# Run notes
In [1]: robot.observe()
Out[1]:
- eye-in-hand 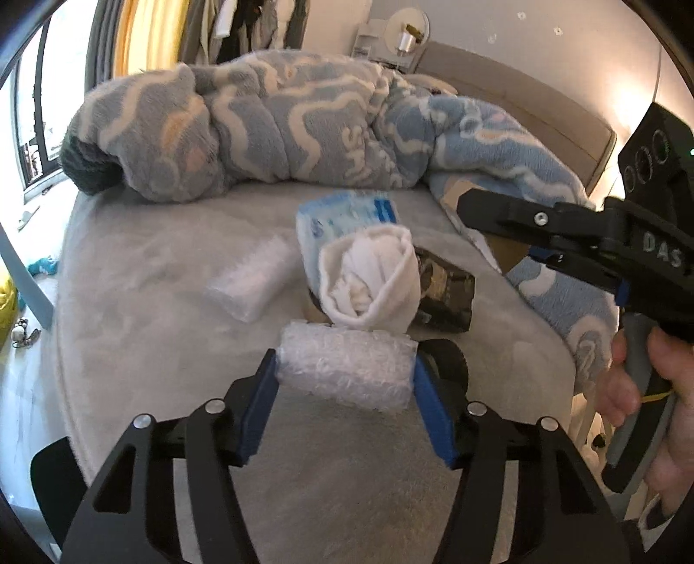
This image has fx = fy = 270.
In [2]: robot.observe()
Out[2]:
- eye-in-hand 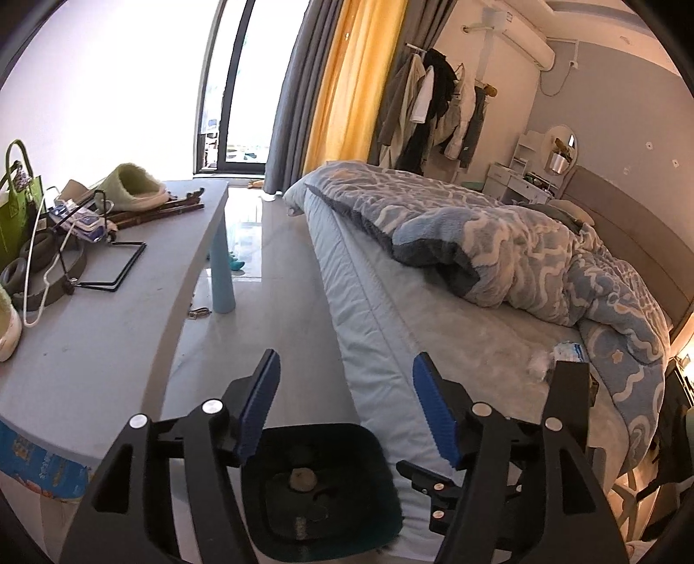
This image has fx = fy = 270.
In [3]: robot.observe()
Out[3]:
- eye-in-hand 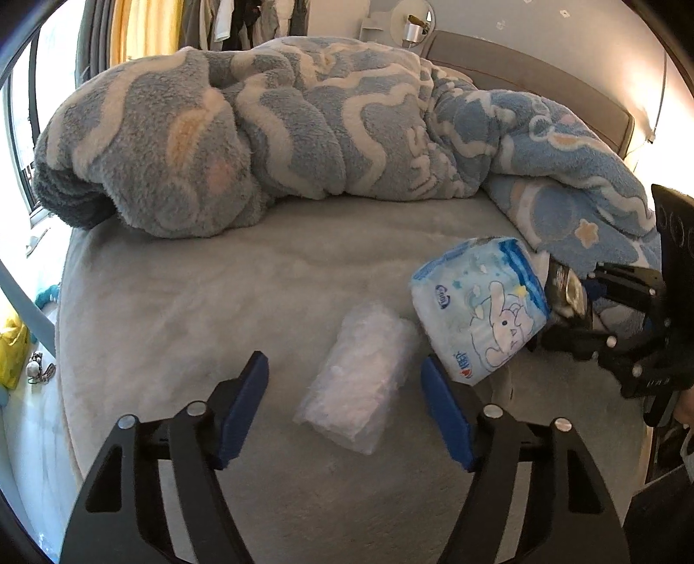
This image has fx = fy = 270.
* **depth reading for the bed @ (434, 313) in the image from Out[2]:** 0.405 meters.
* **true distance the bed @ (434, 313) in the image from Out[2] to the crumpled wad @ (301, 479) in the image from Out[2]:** 0.467 meters.
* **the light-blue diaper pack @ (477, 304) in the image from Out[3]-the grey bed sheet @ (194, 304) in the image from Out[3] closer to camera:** The light-blue diaper pack.
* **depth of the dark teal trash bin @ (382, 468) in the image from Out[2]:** 0.343 meters.
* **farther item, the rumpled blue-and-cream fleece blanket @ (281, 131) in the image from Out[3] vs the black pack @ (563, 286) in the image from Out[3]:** The rumpled blue-and-cream fleece blanket.
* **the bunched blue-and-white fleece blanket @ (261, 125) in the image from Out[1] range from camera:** 0.240 meters.
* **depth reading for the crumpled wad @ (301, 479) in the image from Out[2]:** 0.486 meters.
